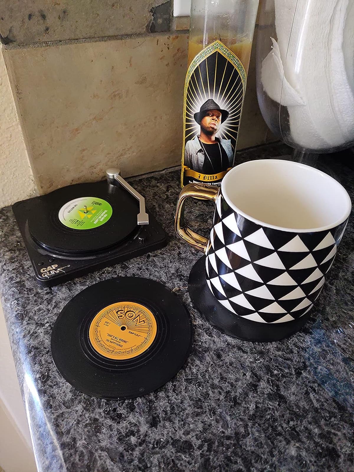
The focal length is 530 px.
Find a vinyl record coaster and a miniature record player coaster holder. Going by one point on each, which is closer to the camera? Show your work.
Vinyl record coaster: at (121, 338), depth ≈ 39.7 cm
Miniature record player coaster holder: at (80, 233), depth ≈ 47.1 cm
Depths: 39.7 < 47.1
Closer to the camera: vinyl record coaster
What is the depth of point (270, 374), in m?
0.390
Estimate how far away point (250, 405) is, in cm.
37.3
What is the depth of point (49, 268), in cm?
44.4
